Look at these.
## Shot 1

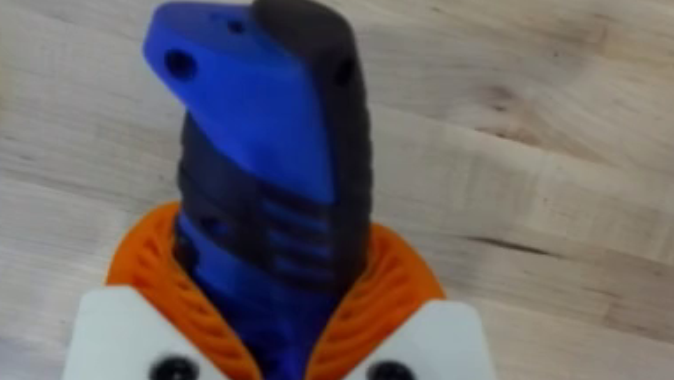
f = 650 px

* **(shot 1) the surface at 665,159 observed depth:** 40.3 centimeters.
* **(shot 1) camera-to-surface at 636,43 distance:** 39.4 centimeters.
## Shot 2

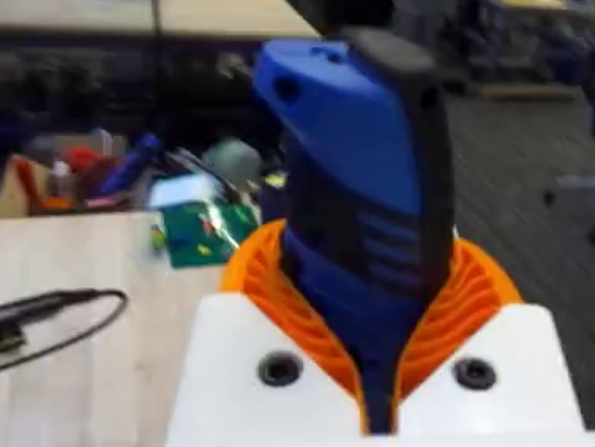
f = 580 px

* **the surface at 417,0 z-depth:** 425.2 centimeters.
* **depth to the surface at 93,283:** 95.6 centimeters.
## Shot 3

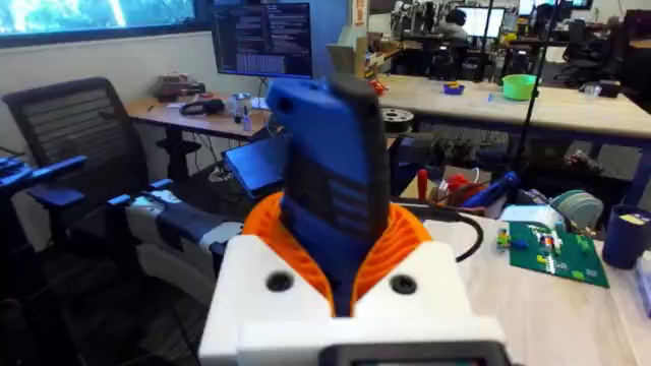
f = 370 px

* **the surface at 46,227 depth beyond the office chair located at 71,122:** 43.5 centimeters.
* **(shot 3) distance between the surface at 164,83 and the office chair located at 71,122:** 74.2 centimeters.
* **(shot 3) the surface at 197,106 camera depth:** 203.2 centimeters.
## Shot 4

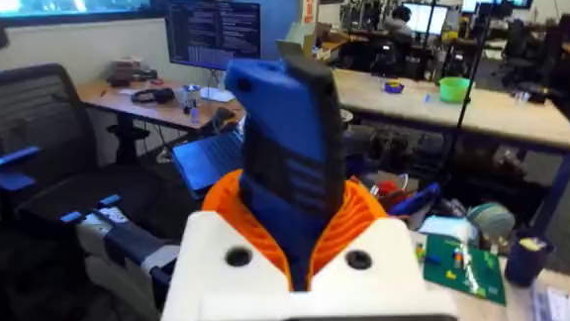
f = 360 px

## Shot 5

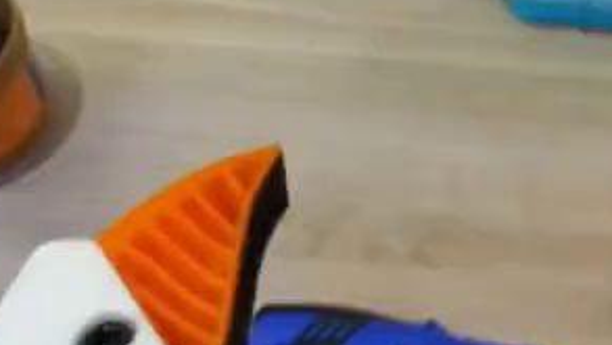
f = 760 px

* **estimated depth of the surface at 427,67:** 62.2 centimeters.
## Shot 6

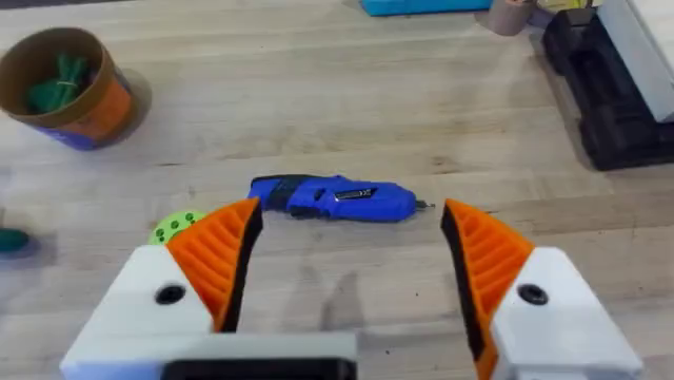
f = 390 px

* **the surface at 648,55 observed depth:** 46.5 centimeters.
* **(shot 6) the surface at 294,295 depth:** 45.9 centimeters.
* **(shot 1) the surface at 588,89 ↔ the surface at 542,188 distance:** 6.2 centimeters.
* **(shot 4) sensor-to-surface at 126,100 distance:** 203.1 centimeters.
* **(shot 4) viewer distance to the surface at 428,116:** 208.1 centimeters.
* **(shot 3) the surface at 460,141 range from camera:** 289.4 centimeters.
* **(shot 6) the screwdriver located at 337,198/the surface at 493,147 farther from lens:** The surface at 493,147.
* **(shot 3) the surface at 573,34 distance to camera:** 616.5 centimeters.
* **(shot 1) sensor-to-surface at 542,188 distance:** 39.4 centimeters.
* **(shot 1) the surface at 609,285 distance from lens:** 40.5 centimeters.
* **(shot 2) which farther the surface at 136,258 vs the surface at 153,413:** The surface at 136,258.
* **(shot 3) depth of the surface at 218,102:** 205.0 centimeters.
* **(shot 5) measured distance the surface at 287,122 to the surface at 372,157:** 7.3 centimeters.
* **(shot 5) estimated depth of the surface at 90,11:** 66.8 centimeters.
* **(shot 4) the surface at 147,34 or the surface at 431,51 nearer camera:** The surface at 147,34.
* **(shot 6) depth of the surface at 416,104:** 55.7 centimeters.
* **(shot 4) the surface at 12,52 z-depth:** 195.4 centimeters.
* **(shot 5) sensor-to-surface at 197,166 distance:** 58.7 centimeters.
